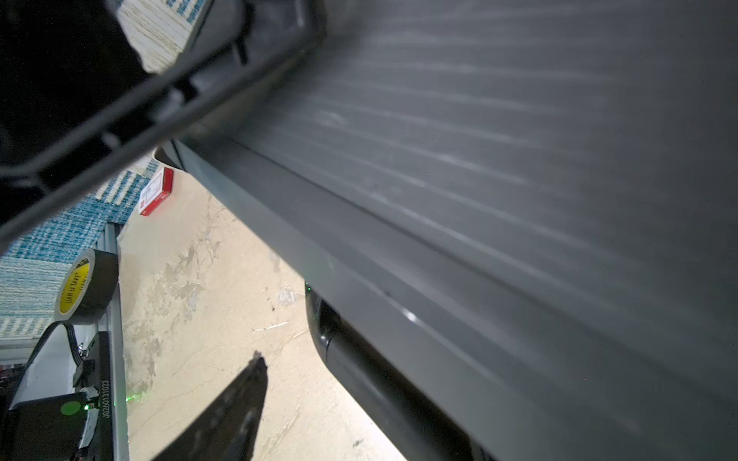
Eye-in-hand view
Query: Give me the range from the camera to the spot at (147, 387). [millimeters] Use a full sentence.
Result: The estimated depth of the spot at (147, 387) from the camera is 271 mm.
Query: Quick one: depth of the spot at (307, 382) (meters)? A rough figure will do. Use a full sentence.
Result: The spot at (307, 382) is at a depth of 0.17 m.
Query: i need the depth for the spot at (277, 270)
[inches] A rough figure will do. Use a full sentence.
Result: The distance between the lens and the spot at (277, 270) is 8 in.
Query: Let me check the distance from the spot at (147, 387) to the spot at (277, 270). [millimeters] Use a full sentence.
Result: Measured in 3D, the distance from the spot at (147, 387) to the spot at (277, 270) is 212 mm.
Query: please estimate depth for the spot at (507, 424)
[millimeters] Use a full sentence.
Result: The spot at (507, 424) lies at roughly 31 mm from the camera.
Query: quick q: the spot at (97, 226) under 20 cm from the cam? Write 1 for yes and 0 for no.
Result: 0
